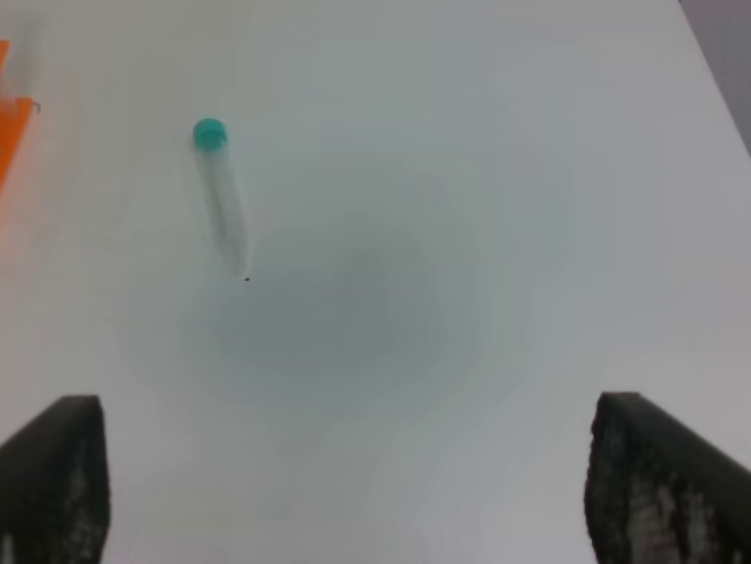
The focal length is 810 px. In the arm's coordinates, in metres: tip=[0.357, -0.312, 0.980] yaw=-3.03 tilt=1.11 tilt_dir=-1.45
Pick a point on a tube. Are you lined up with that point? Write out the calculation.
Tube: at (221, 197)
Where the gripper would land if lowered vertically: below the image
Error right in the image ≈ -0.066 m
Error up in the image ≈ 0.294 m
Image right, in the arm's axes = (cos(yaw), sin(yaw)) = (cos(-3.03), sin(-3.03)) = (-0.994, -0.111)
Image up, in the arm's axes = (-sin(yaw), cos(yaw)) = (0.111, -0.994)
Move = error right · image right + error up · image up = -0.066 · (-0.994, -0.111) + 0.294 · (0.111, -0.994) = (0.098, -0.285) m
Target = tip + move = (0.357, -0.312) + (0.098, -0.285) = (0.455, -0.597) m
Distance to move = √(0.098² + (-0.285)²) = 0.301 m
Lined up (within 0.02 m)? 0.301 ≥ 0.02, so no
